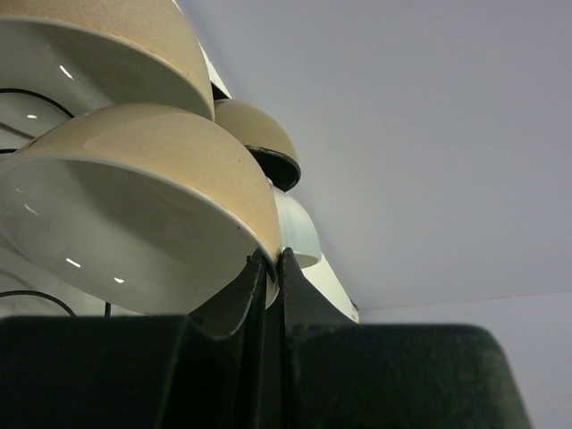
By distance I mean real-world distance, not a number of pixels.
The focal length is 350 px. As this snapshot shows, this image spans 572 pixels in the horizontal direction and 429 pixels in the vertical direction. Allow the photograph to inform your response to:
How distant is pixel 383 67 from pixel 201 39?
0.216m

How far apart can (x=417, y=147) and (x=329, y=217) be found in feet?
0.640

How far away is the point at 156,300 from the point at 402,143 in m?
0.398

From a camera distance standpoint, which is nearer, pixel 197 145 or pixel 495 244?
pixel 197 145

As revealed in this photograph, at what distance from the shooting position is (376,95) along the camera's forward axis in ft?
1.415

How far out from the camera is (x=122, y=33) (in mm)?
129

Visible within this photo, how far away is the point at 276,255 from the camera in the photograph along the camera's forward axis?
13.4 cm

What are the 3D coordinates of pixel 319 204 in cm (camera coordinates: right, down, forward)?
(4.6, -2.2, 58.6)

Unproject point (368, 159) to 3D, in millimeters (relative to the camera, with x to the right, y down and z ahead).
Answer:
(112, -84, 507)

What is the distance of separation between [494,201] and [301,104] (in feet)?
1.100

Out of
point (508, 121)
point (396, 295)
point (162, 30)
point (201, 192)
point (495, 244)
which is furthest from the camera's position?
point (396, 295)

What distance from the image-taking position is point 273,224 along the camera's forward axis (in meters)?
0.139

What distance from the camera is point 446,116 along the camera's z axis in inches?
17.34

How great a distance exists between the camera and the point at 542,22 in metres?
0.351

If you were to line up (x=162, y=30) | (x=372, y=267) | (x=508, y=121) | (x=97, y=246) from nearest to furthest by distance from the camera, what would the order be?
(x=162, y=30)
(x=97, y=246)
(x=508, y=121)
(x=372, y=267)

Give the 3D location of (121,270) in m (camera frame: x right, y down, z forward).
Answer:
(-0.088, 0.028, 0.180)

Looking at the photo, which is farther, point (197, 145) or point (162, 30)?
point (162, 30)

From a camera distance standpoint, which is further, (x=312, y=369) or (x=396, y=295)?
(x=396, y=295)

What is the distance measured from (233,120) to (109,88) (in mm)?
86

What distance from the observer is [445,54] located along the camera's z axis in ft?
1.265

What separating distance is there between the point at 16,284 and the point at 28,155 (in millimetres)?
117

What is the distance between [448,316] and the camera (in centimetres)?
78.8

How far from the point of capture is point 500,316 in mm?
745
